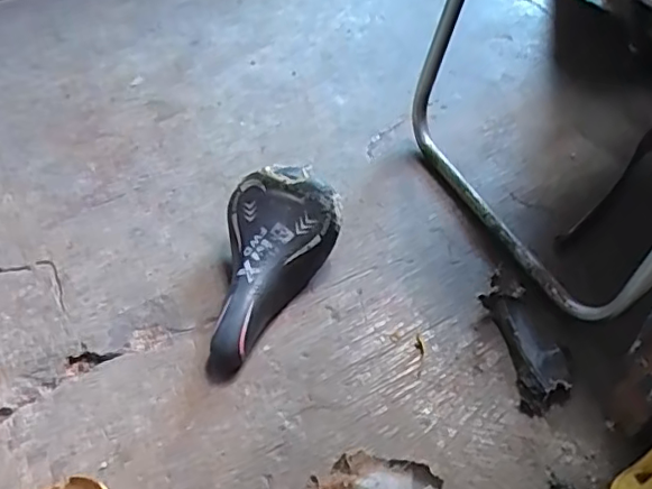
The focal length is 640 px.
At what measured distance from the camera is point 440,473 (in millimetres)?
596

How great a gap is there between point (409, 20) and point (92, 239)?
2.385ft

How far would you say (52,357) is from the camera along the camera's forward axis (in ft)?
2.250

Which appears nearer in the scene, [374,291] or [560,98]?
[374,291]

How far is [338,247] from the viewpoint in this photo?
30.69 inches

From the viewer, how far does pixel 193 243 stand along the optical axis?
2.595 feet

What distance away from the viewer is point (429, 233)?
80.6 centimetres

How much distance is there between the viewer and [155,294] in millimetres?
733

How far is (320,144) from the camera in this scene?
91.8cm

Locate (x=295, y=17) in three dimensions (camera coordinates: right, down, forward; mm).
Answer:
(-59, -440, 1233)

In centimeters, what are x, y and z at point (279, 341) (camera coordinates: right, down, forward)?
(-5.0, 10.6, 69.6)

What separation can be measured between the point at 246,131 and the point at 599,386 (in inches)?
23.31

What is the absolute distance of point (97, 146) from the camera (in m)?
0.923

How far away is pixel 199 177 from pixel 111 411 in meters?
0.360

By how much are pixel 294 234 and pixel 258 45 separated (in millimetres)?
552

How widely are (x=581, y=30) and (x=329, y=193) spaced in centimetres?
68.6

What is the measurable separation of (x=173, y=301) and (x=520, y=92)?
65.7cm

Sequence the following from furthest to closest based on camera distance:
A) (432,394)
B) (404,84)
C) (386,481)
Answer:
1. (404,84)
2. (432,394)
3. (386,481)

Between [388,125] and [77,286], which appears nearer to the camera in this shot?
[77,286]

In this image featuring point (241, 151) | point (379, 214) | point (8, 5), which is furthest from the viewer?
point (8, 5)

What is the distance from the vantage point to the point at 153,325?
0.712 m

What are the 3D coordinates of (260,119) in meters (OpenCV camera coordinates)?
(-0.100, -0.192, 0.978)

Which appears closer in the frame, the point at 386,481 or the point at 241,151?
the point at 386,481
